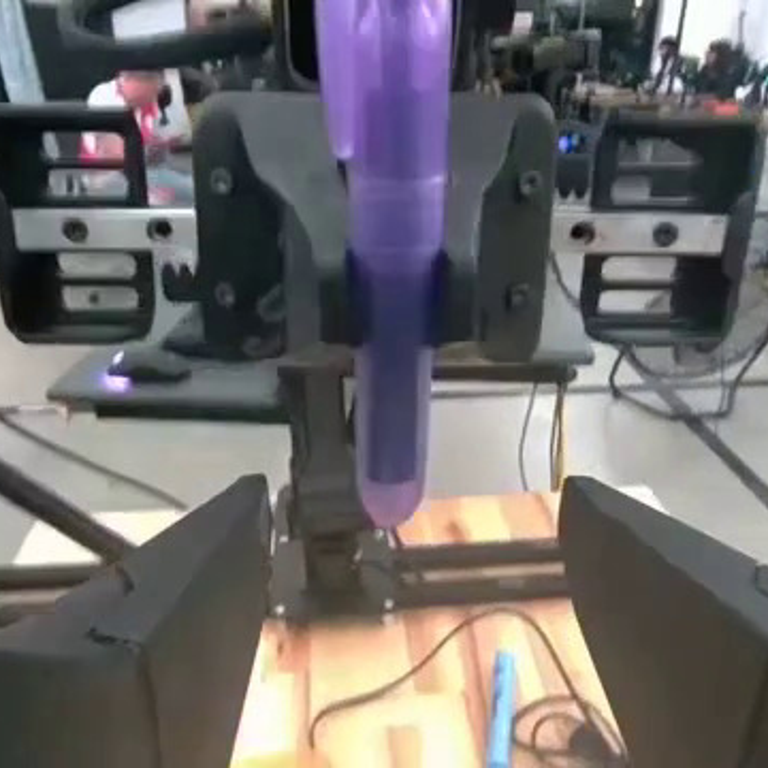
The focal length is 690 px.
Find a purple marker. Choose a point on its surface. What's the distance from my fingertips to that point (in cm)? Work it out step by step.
Where the fingertips would meet: at (422, 508), depth ≈ 10.9 cm
Purple marker: at (402, 41), depth ≈ 8.1 cm
Ahead = object depth − fingertip depth = 8.1 − 10.9 = -2.8 cm
Right of the fingertips ≈ -0.5 cm
Down from the fingertips ≈ -6.0 cm
Distance = √(ahead² + right² + down²) = √((-2.8)² + (-0.5)² + (-6.0)²) = 6.6 cm
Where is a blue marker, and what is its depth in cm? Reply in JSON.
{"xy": [502, 679], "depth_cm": 61.0}
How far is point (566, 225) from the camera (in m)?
0.167
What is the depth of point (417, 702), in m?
0.602
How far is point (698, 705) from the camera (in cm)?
7.2
